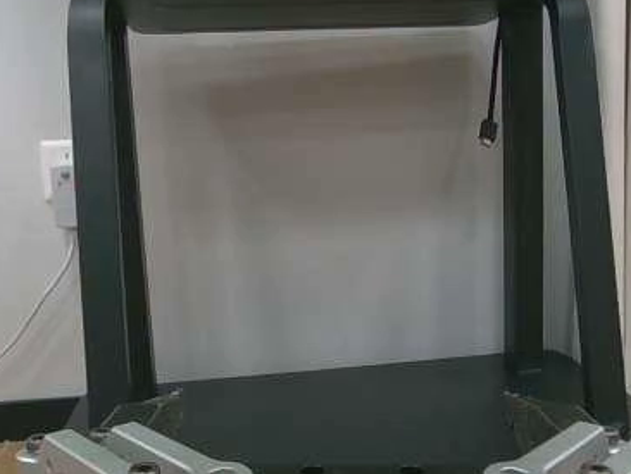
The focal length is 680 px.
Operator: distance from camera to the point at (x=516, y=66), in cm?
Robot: ~86.7 cm.
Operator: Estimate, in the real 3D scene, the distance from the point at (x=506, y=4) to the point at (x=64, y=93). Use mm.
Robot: ~582 mm.
